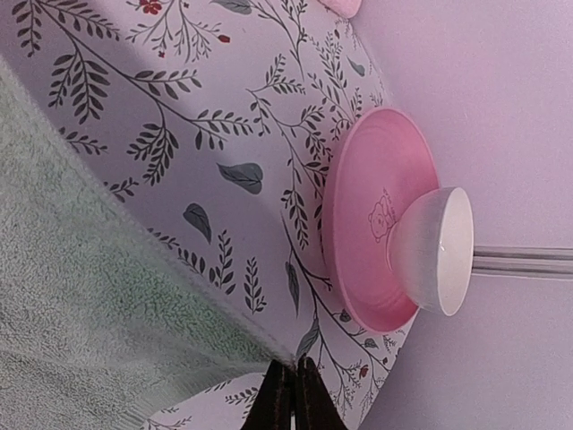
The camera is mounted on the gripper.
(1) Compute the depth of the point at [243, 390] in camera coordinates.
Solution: 17.3 centimeters.
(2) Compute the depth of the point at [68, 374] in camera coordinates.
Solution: 10.6 centimeters.
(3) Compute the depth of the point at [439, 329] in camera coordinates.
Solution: 35.8 centimeters.
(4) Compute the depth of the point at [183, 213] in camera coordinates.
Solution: 15.2 centimeters.
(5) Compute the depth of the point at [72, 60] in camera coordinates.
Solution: 10.8 centimeters.
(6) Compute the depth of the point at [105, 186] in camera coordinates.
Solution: 12.4 centimeters.
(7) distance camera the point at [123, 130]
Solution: 12.9 centimeters.
